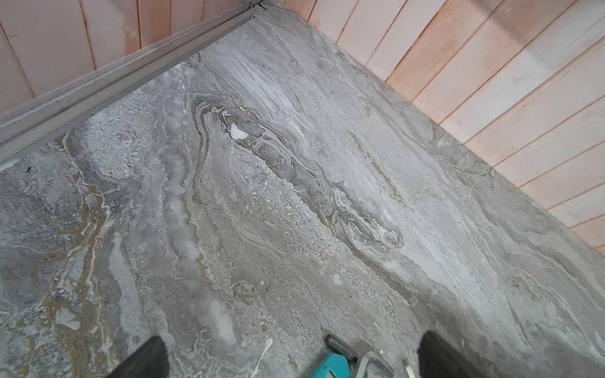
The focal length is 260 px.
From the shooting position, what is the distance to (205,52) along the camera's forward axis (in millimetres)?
332

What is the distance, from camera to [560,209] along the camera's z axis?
554mm

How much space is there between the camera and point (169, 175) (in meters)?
0.232

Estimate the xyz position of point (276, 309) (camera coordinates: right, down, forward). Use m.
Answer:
(-0.022, 0.097, 0.216)

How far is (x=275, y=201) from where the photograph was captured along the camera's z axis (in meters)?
0.267

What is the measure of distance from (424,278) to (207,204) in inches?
10.04

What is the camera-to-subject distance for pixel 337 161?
0.337 meters

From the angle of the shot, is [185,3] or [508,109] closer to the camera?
[185,3]

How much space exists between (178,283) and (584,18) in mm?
608

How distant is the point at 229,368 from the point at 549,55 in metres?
0.593

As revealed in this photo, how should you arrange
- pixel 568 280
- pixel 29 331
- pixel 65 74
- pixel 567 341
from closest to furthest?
1. pixel 29 331
2. pixel 65 74
3. pixel 567 341
4. pixel 568 280

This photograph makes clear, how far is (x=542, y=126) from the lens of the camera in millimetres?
482

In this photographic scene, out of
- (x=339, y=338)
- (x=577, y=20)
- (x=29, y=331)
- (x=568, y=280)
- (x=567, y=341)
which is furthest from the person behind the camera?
(x=568, y=280)

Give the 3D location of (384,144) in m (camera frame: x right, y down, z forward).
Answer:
(0.125, -0.063, 0.403)

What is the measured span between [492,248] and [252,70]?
0.421 m

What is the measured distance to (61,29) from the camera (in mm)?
247

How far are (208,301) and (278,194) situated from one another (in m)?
0.119

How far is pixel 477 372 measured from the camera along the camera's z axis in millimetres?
72

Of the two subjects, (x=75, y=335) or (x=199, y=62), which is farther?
(x=199, y=62)

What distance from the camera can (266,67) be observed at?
1.216ft

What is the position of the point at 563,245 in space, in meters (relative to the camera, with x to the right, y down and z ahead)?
(0.481, 0.097, 0.490)

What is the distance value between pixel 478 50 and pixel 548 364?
0.439 meters

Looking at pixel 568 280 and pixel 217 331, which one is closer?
pixel 217 331
